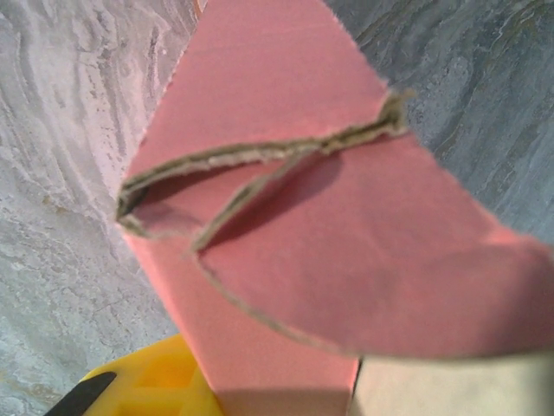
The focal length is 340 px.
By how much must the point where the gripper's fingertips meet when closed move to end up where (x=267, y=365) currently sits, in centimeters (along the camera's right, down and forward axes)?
(-0.3, -0.9, -3.8)

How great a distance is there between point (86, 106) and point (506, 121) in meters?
0.279

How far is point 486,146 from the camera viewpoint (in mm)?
263

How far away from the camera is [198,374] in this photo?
0.203 ft

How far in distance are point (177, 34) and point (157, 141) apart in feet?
0.340

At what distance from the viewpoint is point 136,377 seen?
0.062 metres

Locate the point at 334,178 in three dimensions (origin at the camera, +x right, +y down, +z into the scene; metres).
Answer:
(0.008, -0.004, 0.050)

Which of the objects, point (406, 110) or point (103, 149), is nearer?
point (103, 149)

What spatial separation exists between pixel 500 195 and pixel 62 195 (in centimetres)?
35.2

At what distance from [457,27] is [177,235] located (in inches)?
8.17

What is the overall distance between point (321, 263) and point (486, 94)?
0.242 metres

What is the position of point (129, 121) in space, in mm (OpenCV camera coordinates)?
(-65, -37, 145)

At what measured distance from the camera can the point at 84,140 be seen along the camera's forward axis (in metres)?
0.142

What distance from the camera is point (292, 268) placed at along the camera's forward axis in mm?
45

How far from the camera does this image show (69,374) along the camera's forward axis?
0.224m

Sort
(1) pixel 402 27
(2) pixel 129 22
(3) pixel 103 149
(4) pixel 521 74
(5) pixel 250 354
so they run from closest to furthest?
(5) pixel 250 354 < (2) pixel 129 22 < (3) pixel 103 149 < (1) pixel 402 27 < (4) pixel 521 74

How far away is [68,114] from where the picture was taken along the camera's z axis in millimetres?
134

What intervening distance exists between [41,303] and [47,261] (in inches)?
1.22

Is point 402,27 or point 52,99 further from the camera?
point 402,27

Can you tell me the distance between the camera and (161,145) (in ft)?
0.164

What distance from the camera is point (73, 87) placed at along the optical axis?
0.129 m

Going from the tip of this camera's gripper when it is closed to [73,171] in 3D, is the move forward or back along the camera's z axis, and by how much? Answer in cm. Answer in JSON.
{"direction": "forward", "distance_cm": 5.5}

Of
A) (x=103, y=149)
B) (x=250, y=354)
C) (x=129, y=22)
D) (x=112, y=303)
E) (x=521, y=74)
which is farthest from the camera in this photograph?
(x=521, y=74)

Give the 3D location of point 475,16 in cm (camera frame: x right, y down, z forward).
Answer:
(10.8, -10.6, 18.6)

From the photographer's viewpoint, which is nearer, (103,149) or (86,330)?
(103,149)

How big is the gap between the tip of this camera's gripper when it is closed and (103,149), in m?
0.114

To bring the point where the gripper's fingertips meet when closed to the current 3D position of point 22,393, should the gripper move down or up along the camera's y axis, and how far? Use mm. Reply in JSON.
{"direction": "down", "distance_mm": 83}
